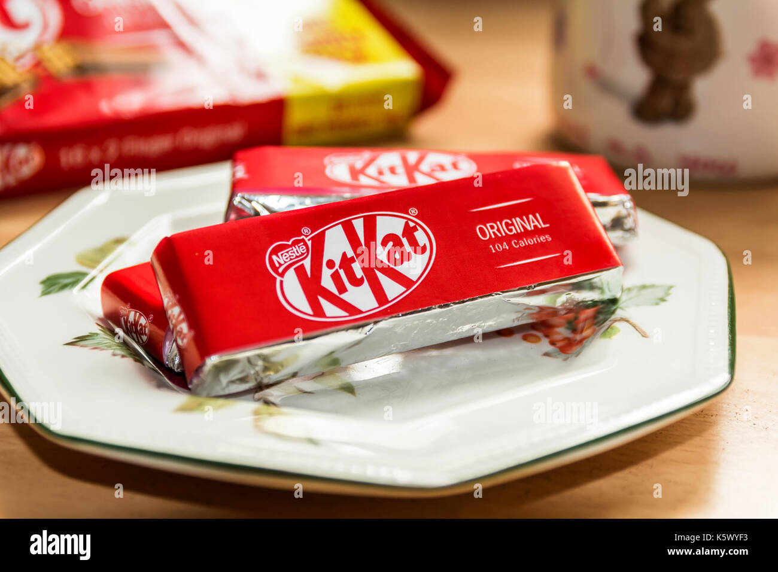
**The red kitkat wrapper at 381,276 and the silver foil wrapper at 407,332: distance?**
1.2 centimeters

**How long is it, the red kitkat wrapper at 381,276?**
8.8 centimeters

**Estimate the physical length of the silver foil wrapper at 407,332 from the picture.**
8.6 centimeters

